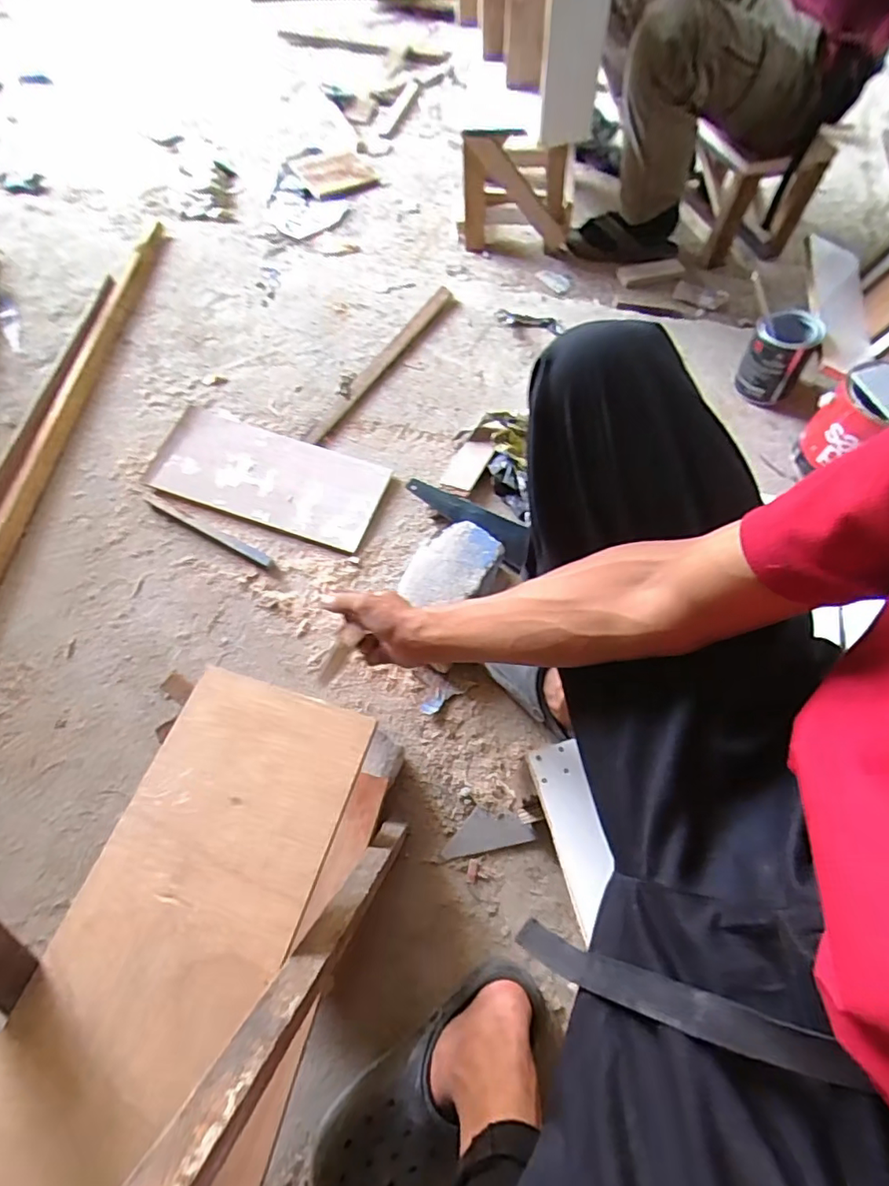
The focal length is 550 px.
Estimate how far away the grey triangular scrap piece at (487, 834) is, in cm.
71.5
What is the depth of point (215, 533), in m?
0.892
